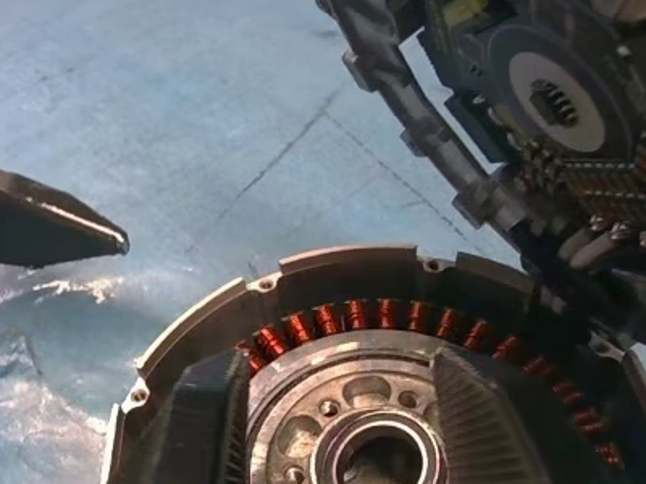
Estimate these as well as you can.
I'm trying to figure out if pixel (217, 328) or the spot at (567, 134) is closer to the camera. Which?
spot at (567, 134)
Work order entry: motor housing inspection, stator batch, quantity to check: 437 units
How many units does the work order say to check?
437 units
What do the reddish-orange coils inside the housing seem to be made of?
They seem to be made of copper wire.
Figure out whether pixel (236, 389) or pixel (522, 334) is nearer the camera.
pixel (236, 389)
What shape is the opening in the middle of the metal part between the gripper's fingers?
The opening is round.
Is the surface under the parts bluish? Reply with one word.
Yes
What's the distance from my viewpoint to pixel (356, 299)? [centimetres] Digits only.
13.5
